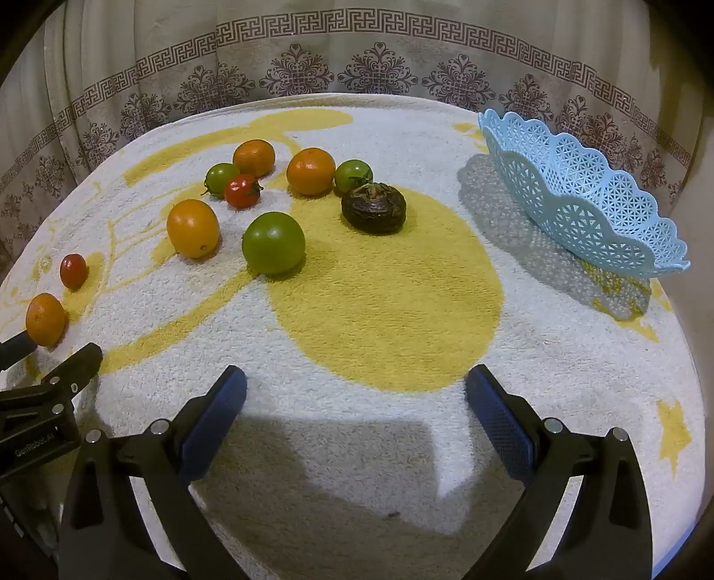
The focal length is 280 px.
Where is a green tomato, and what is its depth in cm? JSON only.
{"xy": [273, 242], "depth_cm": 13.2}
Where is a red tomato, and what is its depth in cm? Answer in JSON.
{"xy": [241, 192], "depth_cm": 17.7}
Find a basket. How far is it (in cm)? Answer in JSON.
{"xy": [576, 220], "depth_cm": 10.4}
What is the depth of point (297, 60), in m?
0.36
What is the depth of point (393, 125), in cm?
29.1
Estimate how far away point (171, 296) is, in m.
0.14
